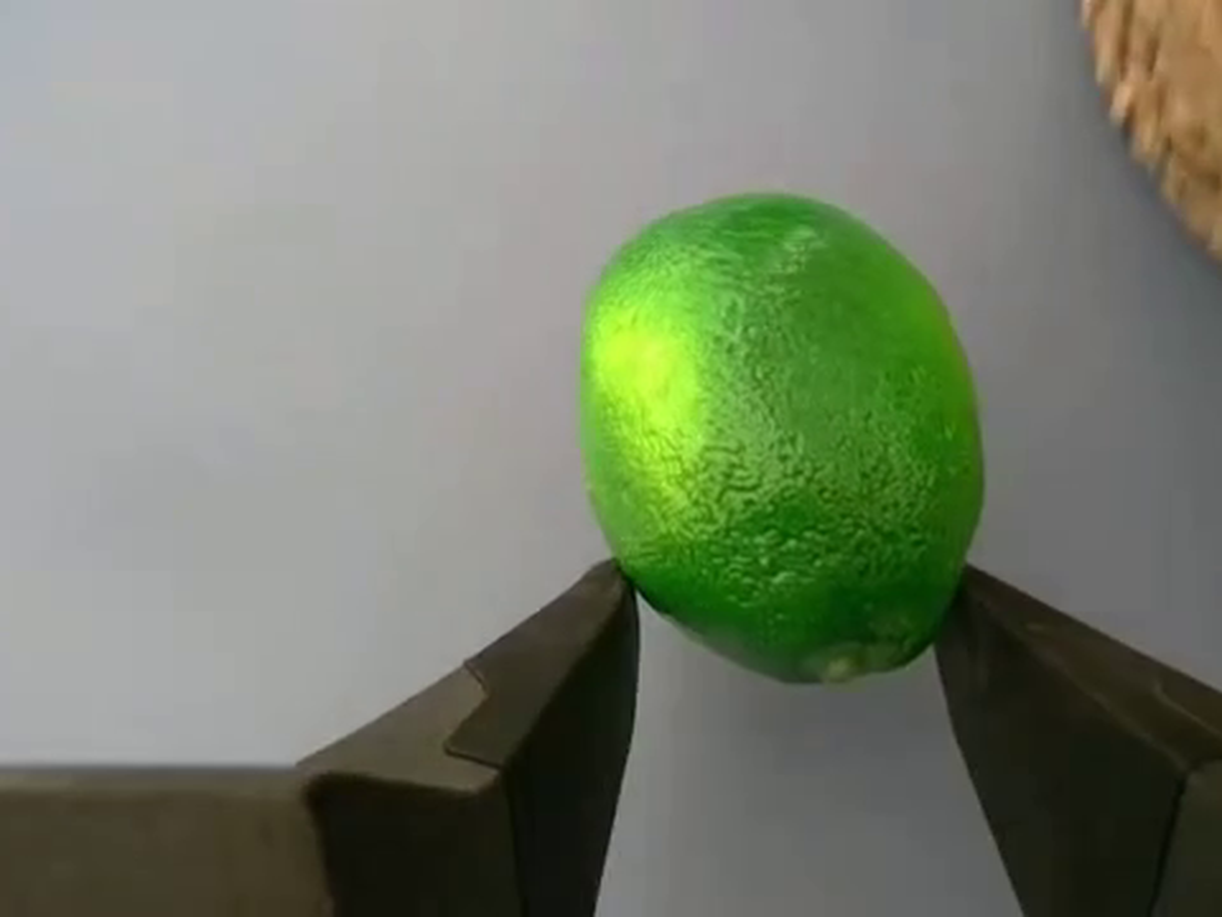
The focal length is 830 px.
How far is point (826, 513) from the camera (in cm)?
8.0
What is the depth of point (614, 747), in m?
0.090
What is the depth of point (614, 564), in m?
0.103
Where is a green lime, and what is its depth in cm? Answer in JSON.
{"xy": [780, 416], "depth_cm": 8.1}
